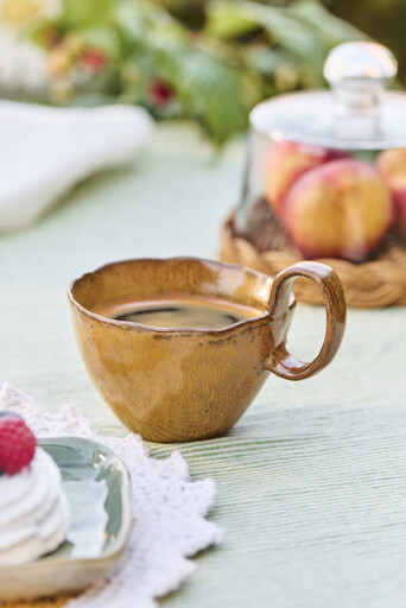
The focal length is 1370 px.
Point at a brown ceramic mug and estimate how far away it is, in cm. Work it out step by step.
Position in the image: (195, 358)
Opposite edges: (83, 360), (344, 320)
Size in pixels = sqrt((344 - 83)^2 + (360 - 320)^2) = 264 px
Actual size ≈ 10.9 cm
Depth = focal length * actual size / size in pixels = 1370 * 10.9 / 264 = 56.6 cm
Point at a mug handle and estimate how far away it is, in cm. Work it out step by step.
Position in the image: (280, 311)
Opposite edges: (295, 379), (317, 263)
Size in pixels = sqrt((317 - 295)^2 + (379 - 263)^2) = 118 px
Actual size ≈ 4.8 cm
Depth = focal length * actual size / size in pixels = 1370 * 4.8 / 118 = 55.7 cm
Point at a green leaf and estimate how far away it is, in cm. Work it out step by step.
Position in the image: (213, 95)
Opposite edges: (189, 52), (233, 133)
Size in pixels = sqrt((233 - 189)^2 + (133 - 52)^2) = 92 px
Actual size ≈ 7.2 cm
Depth = focal length * actual size / size in pixels = 1370 * 7.2 / 92 = 107.2 cm
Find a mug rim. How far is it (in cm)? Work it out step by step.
Position in the image: (182, 329)
Opposite edges: (68, 291), (293, 303)
Size in pixels = sqrt((293 - 68)^2 + (303 - 291)^2) = 225 px
Actual size ≈ 9.3 cm
Depth = focal length * actual size / size in pixels = 1370 * 9.3 / 225 = 56.6 cm
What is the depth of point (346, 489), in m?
0.558
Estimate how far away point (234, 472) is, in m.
0.568
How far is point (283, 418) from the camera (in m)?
0.622
